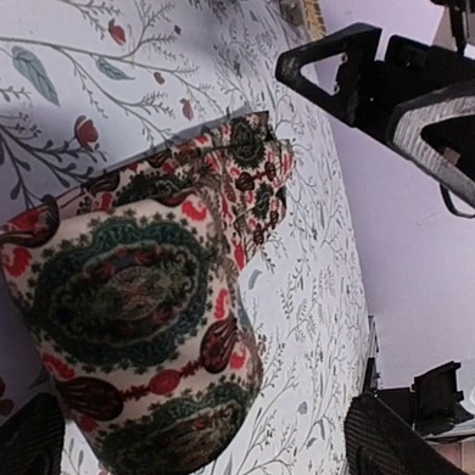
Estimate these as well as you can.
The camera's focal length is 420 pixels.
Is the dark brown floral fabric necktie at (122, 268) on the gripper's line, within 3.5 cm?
No
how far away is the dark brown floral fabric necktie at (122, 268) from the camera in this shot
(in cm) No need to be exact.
8
